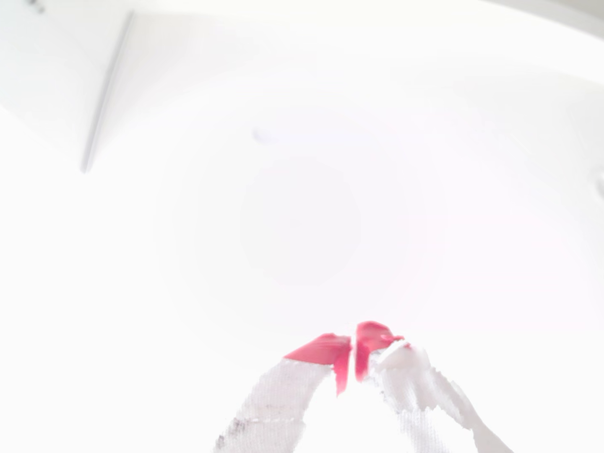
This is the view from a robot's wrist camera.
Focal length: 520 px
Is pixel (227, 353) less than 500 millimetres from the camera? Yes.
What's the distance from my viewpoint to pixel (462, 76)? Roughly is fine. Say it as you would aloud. Two hundred twenty-seven millimetres.
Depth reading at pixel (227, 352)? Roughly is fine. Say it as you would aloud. Two hundred twelve millimetres.
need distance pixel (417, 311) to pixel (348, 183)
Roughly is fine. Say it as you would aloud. Sixty-two millimetres.
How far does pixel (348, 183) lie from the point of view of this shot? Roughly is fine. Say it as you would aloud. Two hundred eighteen millimetres.
